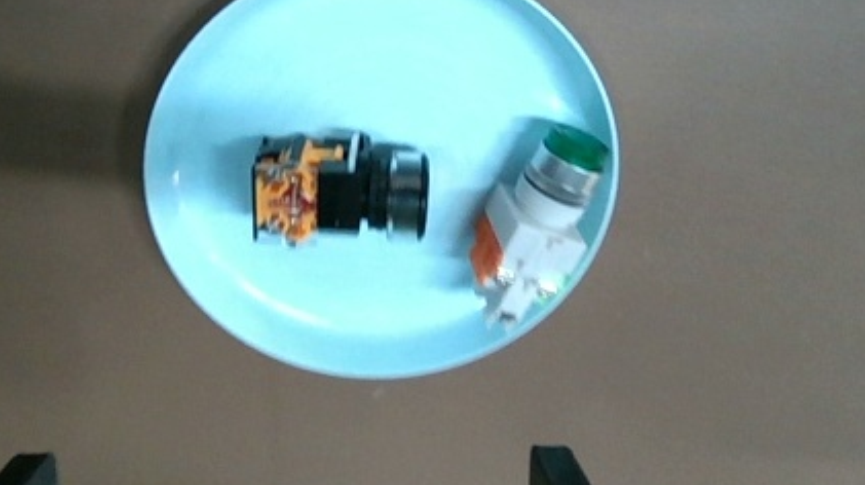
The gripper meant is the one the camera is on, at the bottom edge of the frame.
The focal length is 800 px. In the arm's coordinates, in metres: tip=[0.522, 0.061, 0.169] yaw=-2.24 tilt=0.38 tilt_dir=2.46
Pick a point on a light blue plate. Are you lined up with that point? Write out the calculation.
Light blue plate: at (418, 52)
Spot straight below the gripper: (322, 125)
Error right in the picture ~ 0.038 m
Error up in the picture ~ 0.030 m
Picture right, in the arm's axes = (cos(yaw), sin(yaw)) = (cos(-2.24), sin(-2.24)) = (-0.620, -0.784)
Picture up, in the arm's axes = (-sin(yaw), cos(yaw)) = (0.784, -0.620)
Move = error right * picture right + error up * picture up = 0.038 * (-0.620, -0.784) + 0.030 * (0.784, -0.620) = (0.000, -0.048) m
Target = tip + move = (0.522, 0.061) + (0.000, -0.048) = (0.522, 0.013) m
Length of the move = sqrt(0.000**2 + (-0.048)**2) = 0.048 m
Lined up (within 0.02 m)? 0.048 >= 0.02, so no
